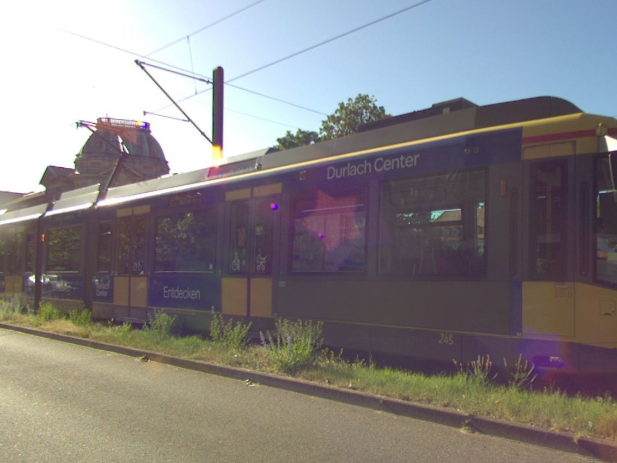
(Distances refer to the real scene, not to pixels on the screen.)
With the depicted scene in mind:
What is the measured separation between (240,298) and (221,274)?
2.03 feet

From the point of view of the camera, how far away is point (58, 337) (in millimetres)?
11569

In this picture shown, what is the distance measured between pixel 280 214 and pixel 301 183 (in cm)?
71

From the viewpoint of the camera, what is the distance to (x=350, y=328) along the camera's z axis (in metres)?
7.29

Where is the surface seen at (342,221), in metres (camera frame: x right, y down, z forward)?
(0.49, -0.13, 7.64)

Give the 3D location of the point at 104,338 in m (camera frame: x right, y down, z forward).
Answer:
(-3.84, 1.99, 10.74)

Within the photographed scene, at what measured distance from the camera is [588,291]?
17.7 ft

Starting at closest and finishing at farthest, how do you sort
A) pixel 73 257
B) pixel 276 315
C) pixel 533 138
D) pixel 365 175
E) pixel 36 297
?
pixel 533 138
pixel 365 175
pixel 276 315
pixel 73 257
pixel 36 297

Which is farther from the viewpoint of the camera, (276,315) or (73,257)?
(73,257)

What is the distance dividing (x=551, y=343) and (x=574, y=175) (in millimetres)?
1728

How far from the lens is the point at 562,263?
5683 millimetres

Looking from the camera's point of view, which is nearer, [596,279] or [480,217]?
[596,279]

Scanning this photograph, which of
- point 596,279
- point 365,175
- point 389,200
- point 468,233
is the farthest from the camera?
point 389,200

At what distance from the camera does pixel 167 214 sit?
11.3 meters

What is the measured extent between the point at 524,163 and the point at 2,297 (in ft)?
57.8

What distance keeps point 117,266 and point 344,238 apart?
6991 mm

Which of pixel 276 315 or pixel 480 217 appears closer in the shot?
pixel 480 217

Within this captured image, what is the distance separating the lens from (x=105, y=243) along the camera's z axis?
13.2 meters

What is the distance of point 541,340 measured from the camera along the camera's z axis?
5.57 meters

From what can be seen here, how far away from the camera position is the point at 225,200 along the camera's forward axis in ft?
31.7

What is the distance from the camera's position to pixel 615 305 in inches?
208

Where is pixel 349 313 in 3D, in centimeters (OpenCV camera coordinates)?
(57, 109, 739)

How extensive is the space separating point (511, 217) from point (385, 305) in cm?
198
